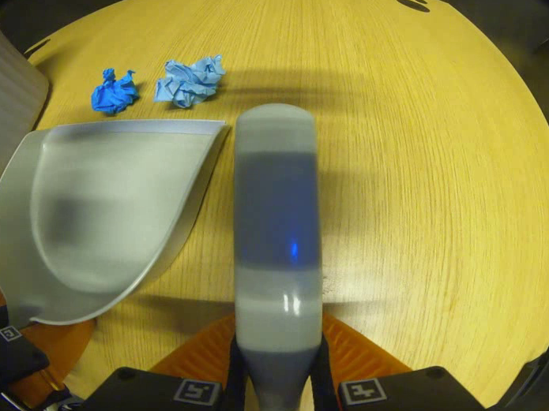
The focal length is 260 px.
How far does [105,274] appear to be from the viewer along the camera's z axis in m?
0.14

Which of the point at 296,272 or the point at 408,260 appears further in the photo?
the point at 408,260

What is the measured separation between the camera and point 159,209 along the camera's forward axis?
0.471 ft

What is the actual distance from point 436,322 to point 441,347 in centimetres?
2.6

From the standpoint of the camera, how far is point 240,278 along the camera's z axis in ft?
0.31

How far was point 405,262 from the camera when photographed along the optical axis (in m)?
0.13

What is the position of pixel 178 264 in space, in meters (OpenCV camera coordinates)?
(-0.057, 0.039, 0.138)

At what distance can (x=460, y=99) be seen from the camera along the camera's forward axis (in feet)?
0.52

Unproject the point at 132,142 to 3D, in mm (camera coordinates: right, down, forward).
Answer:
(-101, -53, 155)

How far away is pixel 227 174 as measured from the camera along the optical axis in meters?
0.15

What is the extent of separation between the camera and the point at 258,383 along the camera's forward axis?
87mm

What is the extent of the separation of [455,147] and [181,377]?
21.9cm

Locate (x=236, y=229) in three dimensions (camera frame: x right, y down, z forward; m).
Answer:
(-0.015, 0.010, 0.098)

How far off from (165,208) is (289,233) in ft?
0.29

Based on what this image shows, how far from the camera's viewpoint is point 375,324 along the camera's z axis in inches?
4.90

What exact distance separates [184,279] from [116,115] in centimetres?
15.4

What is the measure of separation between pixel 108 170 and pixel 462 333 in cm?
28.4

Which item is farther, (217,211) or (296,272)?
(217,211)

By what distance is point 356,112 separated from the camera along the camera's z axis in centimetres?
15.4

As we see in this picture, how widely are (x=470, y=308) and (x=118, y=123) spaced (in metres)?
0.30

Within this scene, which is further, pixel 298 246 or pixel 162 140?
pixel 162 140
